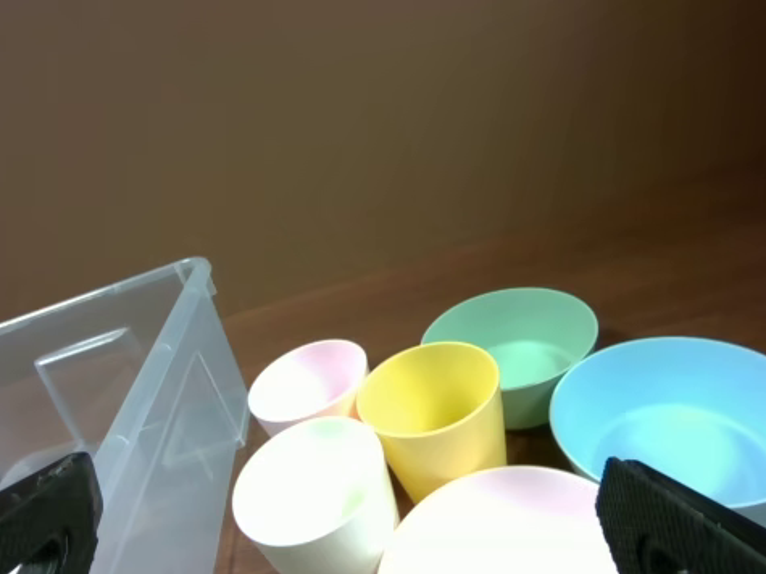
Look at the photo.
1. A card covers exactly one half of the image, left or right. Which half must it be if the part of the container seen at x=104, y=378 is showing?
right
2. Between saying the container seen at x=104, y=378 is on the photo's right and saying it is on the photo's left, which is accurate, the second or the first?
the second
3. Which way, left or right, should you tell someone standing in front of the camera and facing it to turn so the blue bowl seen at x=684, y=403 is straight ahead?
left
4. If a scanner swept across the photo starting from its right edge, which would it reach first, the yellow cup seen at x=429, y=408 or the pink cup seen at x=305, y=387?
the yellow cup
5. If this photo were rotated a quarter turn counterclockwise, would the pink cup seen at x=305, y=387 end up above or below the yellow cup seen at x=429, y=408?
below
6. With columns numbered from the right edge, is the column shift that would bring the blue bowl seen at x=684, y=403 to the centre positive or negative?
positive
